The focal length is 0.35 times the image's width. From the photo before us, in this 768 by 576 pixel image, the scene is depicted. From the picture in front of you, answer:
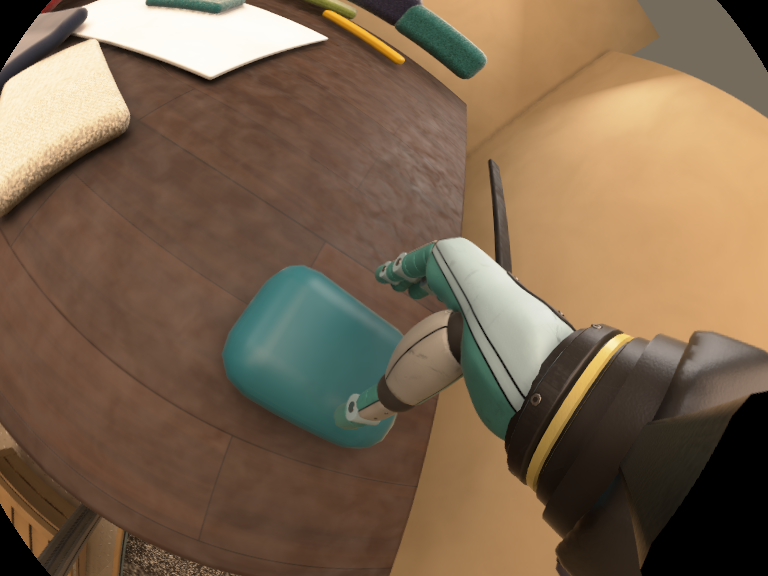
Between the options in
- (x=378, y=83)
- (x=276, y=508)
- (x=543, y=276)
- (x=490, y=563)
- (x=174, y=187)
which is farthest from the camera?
(x=543, y=276)

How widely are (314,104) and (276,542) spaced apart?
2.297ft

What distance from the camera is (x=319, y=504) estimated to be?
21.2 centimetres

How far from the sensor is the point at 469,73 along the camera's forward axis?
952 millimetres

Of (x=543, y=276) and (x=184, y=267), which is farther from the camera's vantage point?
(x=543, y=276)

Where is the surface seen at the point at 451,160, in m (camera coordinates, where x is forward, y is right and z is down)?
(0.699, 0.197, -0.373)

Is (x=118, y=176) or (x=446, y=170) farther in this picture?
(x=446, y=170)

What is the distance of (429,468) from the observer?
0.762 meters

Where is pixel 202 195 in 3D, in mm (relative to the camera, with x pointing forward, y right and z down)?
(260, -223, -114)

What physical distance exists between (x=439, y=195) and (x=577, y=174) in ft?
2.686

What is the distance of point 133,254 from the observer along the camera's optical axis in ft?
0.626

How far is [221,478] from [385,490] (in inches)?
7.48

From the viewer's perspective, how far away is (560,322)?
73 millimetres

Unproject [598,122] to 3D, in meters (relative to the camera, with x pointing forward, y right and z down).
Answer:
(0.827, 1.067, -0.823)

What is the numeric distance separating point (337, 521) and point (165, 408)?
0.216 meters

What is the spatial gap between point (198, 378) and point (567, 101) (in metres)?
2.088

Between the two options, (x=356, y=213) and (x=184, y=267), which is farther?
(x=356, y=213)

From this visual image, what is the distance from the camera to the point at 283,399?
0.183 m

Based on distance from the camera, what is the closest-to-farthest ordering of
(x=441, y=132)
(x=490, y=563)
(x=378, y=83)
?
1. (x=490, y=563)
2. (x=378, y=83)
3. (x=441, y=132)

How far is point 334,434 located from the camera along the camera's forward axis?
0.655ft

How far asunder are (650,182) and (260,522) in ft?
4.045

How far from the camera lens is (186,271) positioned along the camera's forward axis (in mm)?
226

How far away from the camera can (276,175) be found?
33.4 centimetres
